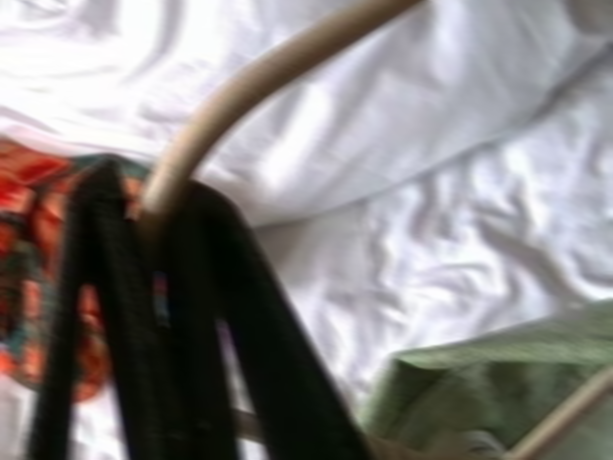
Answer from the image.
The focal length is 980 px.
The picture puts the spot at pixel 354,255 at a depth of 91.1 cm.
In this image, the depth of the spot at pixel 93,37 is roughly 88.3 cm.
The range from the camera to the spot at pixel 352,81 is 86.7 cm.
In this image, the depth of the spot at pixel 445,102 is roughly 88.2 cm.
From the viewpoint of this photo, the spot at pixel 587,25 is 88.7 cm away.
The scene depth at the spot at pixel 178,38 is 86.3 cm.
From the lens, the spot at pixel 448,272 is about 86.9 cm away.
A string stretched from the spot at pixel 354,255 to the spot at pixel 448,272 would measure 8.7 cm.
